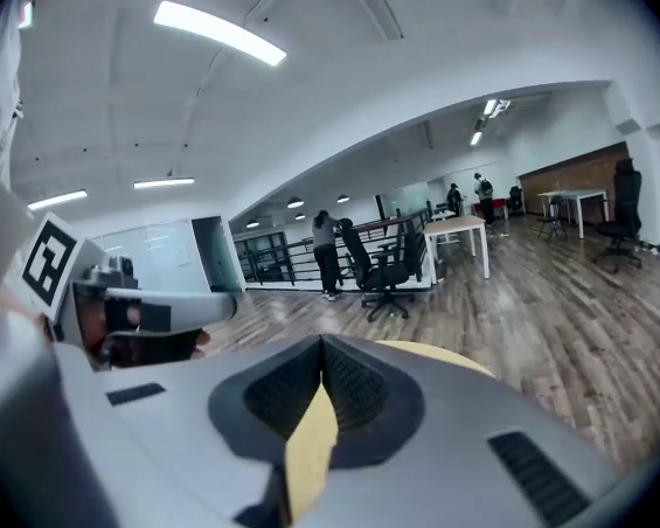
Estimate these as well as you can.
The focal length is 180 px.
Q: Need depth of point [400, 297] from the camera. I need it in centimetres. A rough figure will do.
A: The camera is 220 centimetres from point [400, 297].
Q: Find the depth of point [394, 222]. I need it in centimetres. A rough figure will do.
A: I'd say 223 centimetres.
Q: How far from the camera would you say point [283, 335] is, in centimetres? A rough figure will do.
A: The depth is 205 centimetres.
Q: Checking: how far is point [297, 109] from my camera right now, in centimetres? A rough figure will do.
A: Roughly 231 centimetres.
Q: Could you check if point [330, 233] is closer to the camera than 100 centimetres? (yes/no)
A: no
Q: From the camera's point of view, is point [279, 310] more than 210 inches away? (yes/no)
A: no
